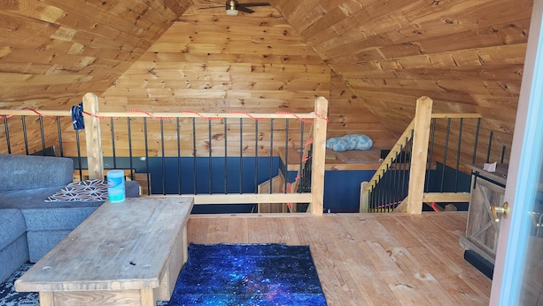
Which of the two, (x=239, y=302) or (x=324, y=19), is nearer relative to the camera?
(x=239, y=302)

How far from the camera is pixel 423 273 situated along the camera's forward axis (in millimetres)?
2392

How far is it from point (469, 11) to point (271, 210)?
435cm

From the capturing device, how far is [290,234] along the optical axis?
2930 millimetres

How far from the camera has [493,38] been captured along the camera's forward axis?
2.17 m

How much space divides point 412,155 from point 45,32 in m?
3.09

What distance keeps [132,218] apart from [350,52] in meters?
3.05

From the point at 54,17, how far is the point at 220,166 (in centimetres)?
395

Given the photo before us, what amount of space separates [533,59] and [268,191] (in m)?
5.11

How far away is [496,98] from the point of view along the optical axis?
2919mm

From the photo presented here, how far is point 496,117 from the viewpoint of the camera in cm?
320

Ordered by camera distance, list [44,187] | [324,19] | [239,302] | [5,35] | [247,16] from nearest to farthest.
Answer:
[239,302], [5,35], [44,187], [324,19], [247,16]

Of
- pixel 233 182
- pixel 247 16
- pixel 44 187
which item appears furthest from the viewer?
pixel 233 182

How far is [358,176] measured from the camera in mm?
5475

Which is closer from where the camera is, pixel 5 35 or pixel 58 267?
pixel 58 267

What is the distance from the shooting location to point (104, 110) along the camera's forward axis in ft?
18.2

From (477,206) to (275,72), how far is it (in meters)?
3.66

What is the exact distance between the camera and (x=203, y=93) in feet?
18.3

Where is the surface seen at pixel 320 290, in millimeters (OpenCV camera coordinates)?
(280, 790, 2181)

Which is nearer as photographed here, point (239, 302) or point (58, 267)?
point (58, 267)

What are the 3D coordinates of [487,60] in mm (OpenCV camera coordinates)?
(1381, -589, 2432)

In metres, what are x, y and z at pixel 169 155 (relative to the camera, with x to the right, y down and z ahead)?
(-1.66, 0.04, 6.14)

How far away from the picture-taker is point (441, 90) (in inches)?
136
